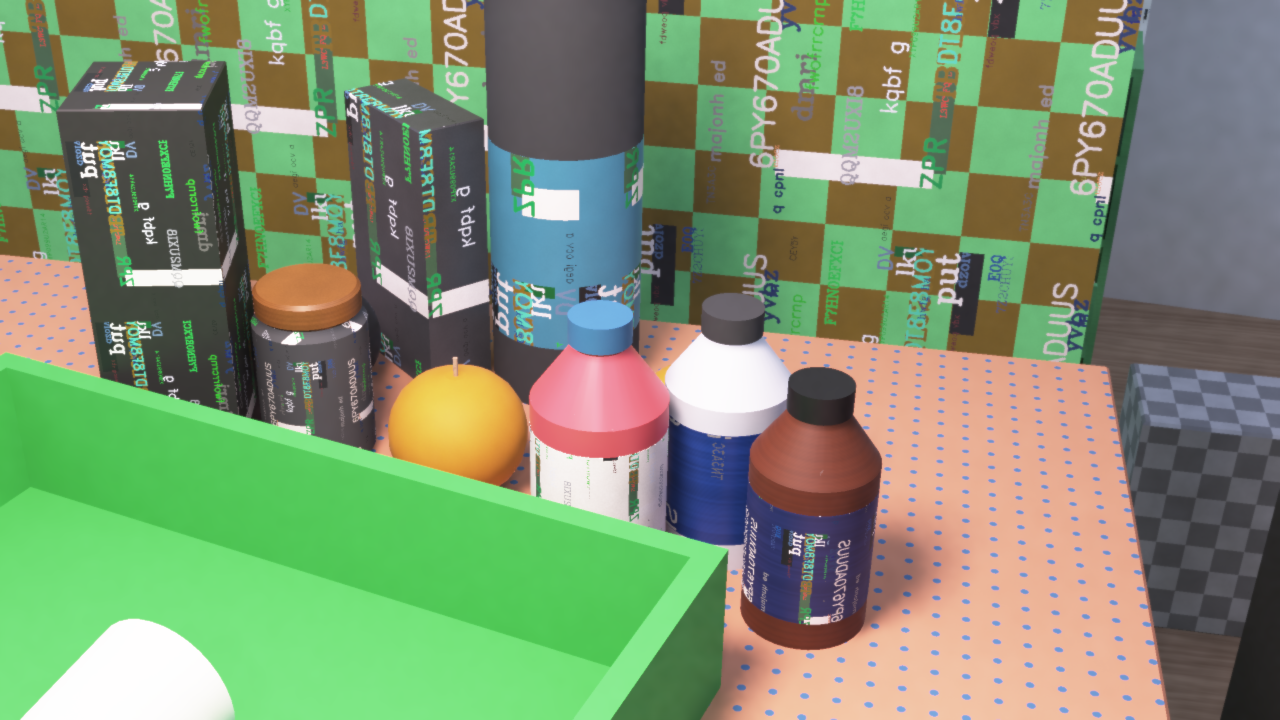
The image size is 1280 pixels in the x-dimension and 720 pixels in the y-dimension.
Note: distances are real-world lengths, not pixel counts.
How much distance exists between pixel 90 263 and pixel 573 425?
0.253 m

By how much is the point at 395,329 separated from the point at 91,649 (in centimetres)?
35.8

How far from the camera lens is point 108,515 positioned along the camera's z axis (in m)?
0.793

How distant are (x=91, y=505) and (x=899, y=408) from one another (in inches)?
17.91

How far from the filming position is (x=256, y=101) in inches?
47.55

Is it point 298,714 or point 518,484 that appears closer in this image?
point 298,714

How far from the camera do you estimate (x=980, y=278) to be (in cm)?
116.6

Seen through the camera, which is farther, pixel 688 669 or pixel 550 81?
pixel 550 81

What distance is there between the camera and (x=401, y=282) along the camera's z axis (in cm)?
90.7

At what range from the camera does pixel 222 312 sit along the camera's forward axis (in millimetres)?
765

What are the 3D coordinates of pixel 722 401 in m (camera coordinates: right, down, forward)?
(0.039, 0.020, 0.725)

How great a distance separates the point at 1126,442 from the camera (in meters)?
2.116

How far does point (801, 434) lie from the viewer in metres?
0.677

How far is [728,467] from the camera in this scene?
73.8 centimetres

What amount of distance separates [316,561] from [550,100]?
0.267 m

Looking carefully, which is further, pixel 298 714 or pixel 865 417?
pixel 865 417

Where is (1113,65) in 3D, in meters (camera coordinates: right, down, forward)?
(0.330, -0.205, 1.074)
